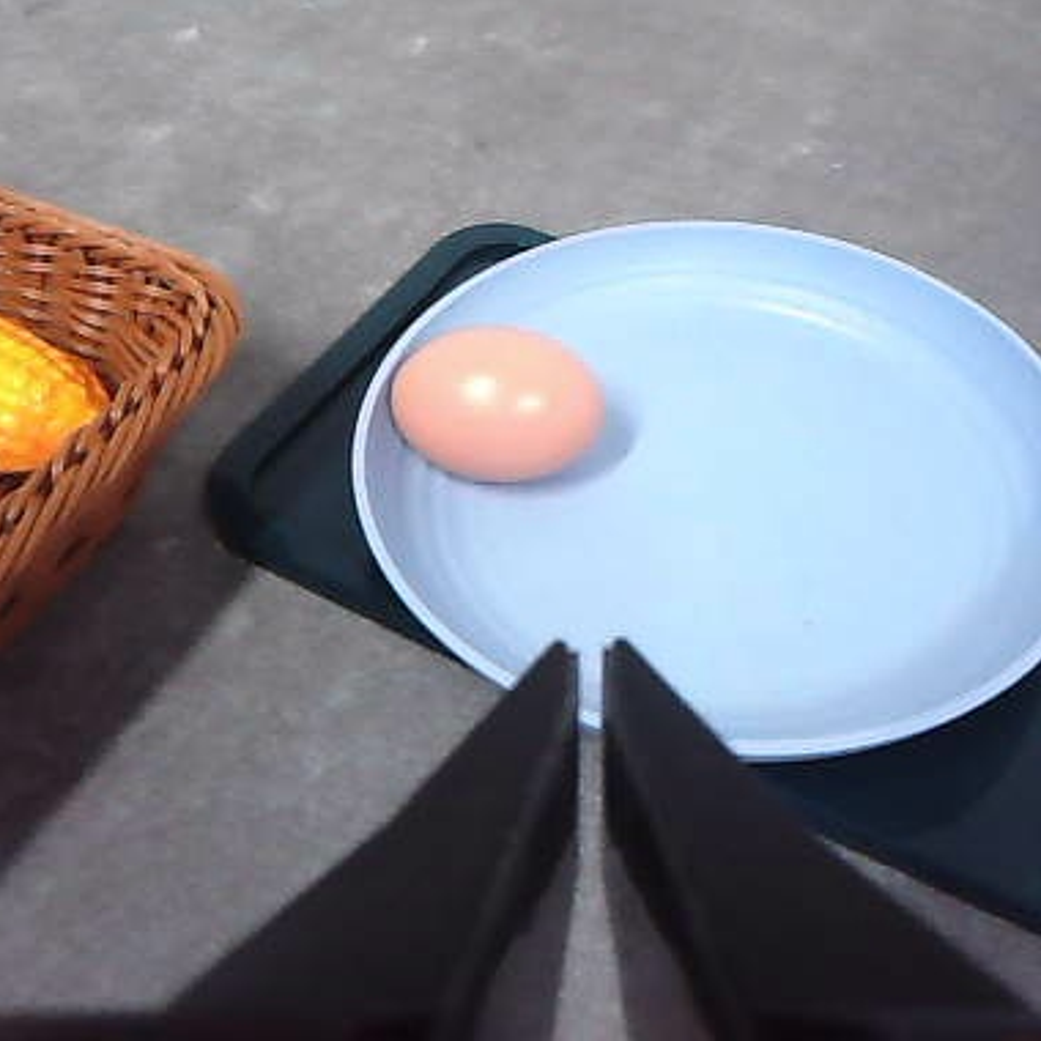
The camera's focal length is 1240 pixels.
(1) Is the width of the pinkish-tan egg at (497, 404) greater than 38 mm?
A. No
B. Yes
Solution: B
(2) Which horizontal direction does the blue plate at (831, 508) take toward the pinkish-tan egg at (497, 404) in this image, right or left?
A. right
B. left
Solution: B
